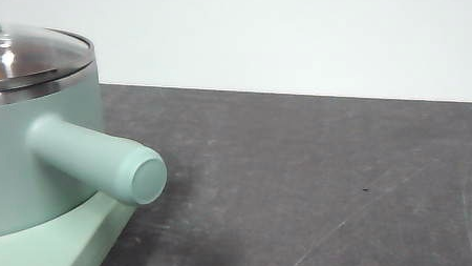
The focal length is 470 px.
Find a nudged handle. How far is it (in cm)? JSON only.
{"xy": [116, 165], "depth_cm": 23.4}
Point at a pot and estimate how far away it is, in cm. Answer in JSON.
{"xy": [21, 149], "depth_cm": 26.9}
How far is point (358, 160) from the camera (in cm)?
51.9
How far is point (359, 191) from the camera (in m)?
0.456
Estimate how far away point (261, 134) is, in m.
0.579
